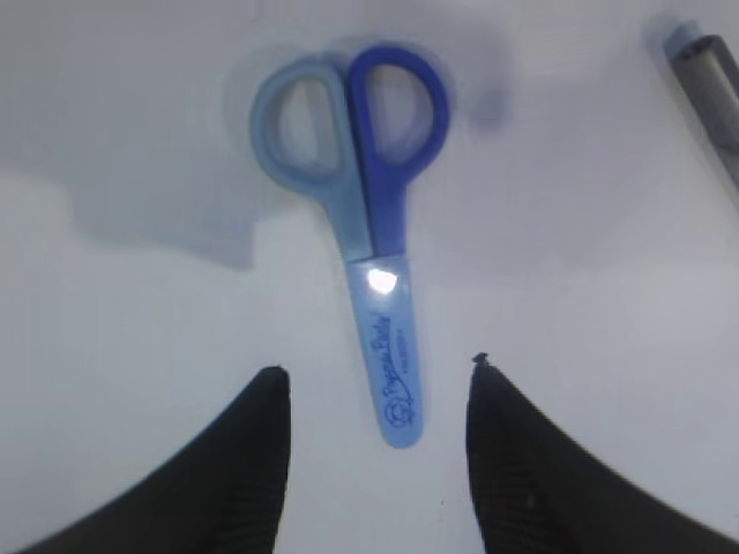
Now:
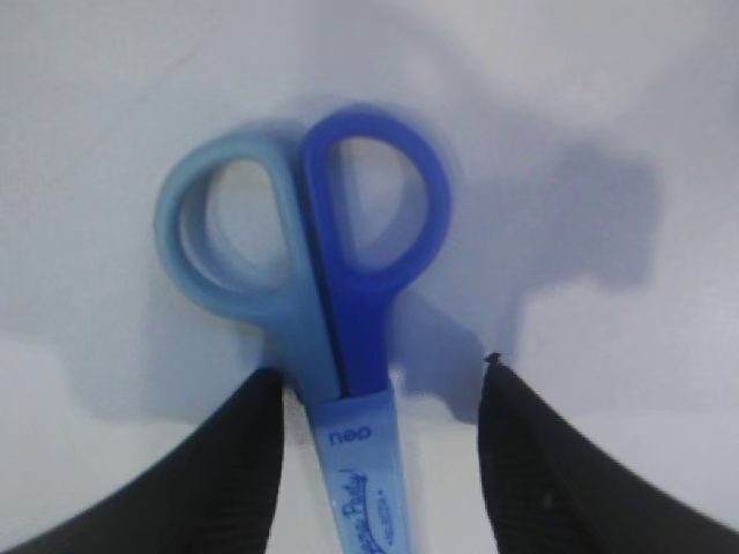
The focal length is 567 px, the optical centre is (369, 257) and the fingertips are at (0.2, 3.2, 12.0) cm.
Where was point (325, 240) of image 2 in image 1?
[364, 138]
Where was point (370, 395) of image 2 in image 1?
[392, 256]
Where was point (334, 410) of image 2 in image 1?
[366, 266]
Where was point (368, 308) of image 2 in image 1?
[391, 191]
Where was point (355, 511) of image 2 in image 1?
[381, 346]
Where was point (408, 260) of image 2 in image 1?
[418, 158]
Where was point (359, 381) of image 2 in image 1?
[385, 244]
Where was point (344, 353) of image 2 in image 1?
[375, 223]
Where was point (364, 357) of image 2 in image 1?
[388, 226]
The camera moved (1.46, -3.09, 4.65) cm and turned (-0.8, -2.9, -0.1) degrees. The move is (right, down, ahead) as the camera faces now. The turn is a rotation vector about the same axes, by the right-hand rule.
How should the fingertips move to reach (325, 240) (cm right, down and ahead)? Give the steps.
Match in image 1: (364, 138)
Lens distortion: small
Without the rotation = (364, 138) rotated by (0.8, 2.9, 0.1) degrees = (393, 130)
Parallax in y = 130 - 240 = -110 px
Pixels from centre = 130 - 257 = -127 px
Depth = (focal length * move down - pixels from centre * move ahead) / parallax = (567 * (-3.09) - (-127) * 4.65) / (-110) = (-1752.03 - (-590.55)) / (-110) = -1161.48 / (-110) = 10.6 cm
Right of the camera = (x - centre x) * depth / focal length = (325 - 369) * 10.6 / 567 = -0.8 cm
Down from the camera = (y - centre y) * depth / focal length = (240 - 257) * 10.6 / 567 = -0.3 cm
From the fingertips = (right, down, depth) - fingertips = (-0.8, -0.3, 10.6) - (0.2, 3.2, 12.0) = (-1.0, -3.5, -1.4) cm
Is that point where the fingertips would close? no
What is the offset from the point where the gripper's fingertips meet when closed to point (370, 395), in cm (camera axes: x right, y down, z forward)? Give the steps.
Match in image 1: (392, 256)
Lens distortion: small
Without the rotation = (392, 256) rotated by (0.8, 2.9, 0.1) degrees = (421, 248)
Parallax in y = 248 - 395 = -147 px
Pixels from centre = 248 - 257 = -9 px
Depth = (focal length * move down - pixels from centre * move ahead) / parallax = (567 * (-3.09) - (-9) * 4.65) / (-147) = (-1752.03 - (-41.85)) / (-147) = -1710.18 / (-147) = 11.6 cm
Right of the camera = (x - centre x) * depth / focal length = (370 - 369) * 11.6 / 567 = 0.0 cm
Down from the camera = (y - centre y) * depth / focal length = (395 - 257) * 11.6 / 567 = 2.8 cm
From the fingertips = (right, down, depth) - fingertips = (0.0, 2.8, 11.6) - (0.2, 3.2, 12.0) = (-0.2, -0.4, -0.4) cm
Is that point where the fingertips would close? yes
